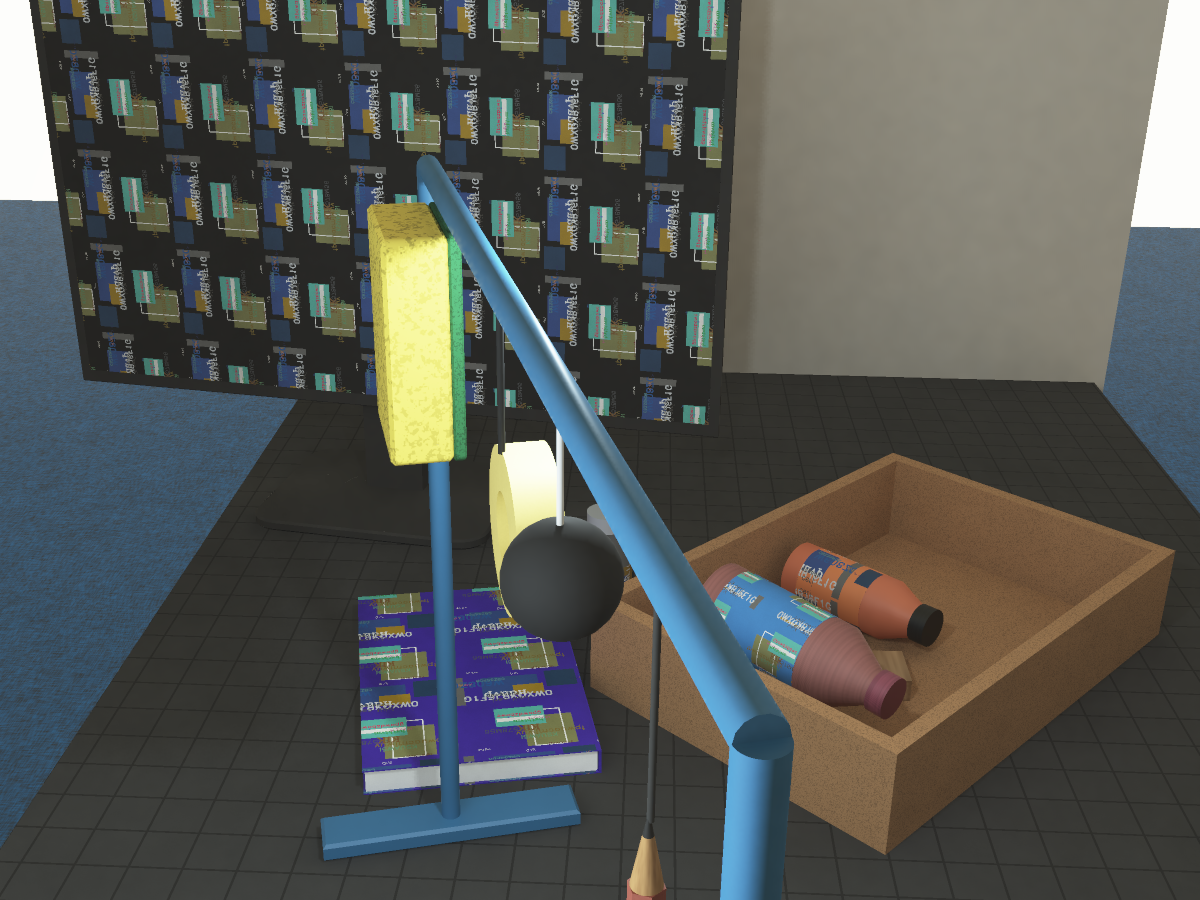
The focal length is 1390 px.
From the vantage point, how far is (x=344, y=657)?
3.470ft

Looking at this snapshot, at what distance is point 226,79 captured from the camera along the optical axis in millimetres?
1178

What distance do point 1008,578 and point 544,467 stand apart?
2.461 ft

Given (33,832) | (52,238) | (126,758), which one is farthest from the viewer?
(52,238)

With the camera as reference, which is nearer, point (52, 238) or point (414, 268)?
point (414, 268)

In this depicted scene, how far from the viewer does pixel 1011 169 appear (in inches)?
60.48

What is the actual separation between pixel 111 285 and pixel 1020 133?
3.159 feet

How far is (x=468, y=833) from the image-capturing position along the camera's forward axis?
2.824 feet

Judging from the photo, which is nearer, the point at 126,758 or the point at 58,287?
the point at 126,758

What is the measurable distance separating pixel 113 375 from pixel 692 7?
0.644m

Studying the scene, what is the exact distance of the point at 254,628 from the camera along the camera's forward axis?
109.5 cm

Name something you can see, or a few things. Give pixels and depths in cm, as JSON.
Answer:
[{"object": "book", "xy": [498, 696], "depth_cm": 97.9}, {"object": "bottle", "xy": [860, 595], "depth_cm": 107.2}]

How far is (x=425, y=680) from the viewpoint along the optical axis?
0.996m

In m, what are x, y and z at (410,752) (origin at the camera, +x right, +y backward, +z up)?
(-0.125, -0.917, -0.200)

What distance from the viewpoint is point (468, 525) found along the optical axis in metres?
1.244

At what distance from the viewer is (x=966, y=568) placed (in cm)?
119.7

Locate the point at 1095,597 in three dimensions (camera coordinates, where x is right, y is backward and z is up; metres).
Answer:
(0.360, -1.007, -0.107)

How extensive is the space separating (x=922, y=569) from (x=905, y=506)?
6.7cm
